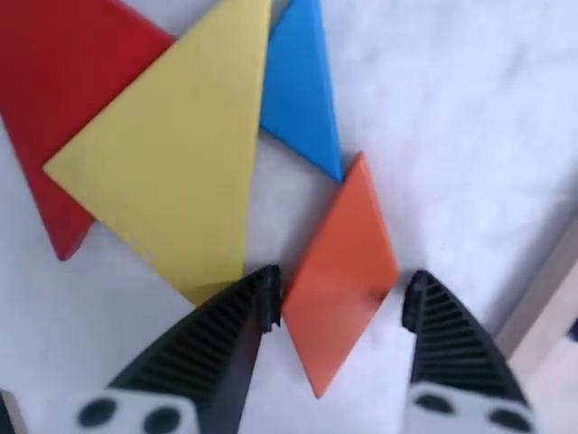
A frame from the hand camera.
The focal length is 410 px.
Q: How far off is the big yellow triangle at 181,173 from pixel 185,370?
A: 4.5 centimeters
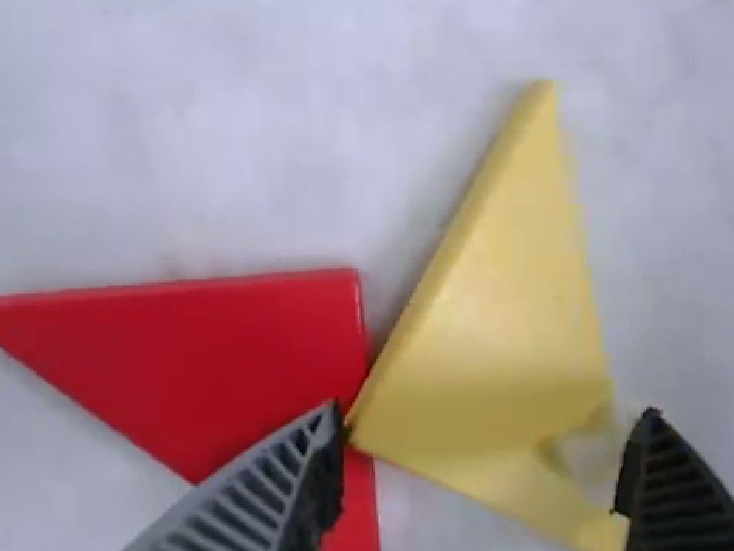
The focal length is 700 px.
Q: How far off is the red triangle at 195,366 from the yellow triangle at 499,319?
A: 5.3 centimeters
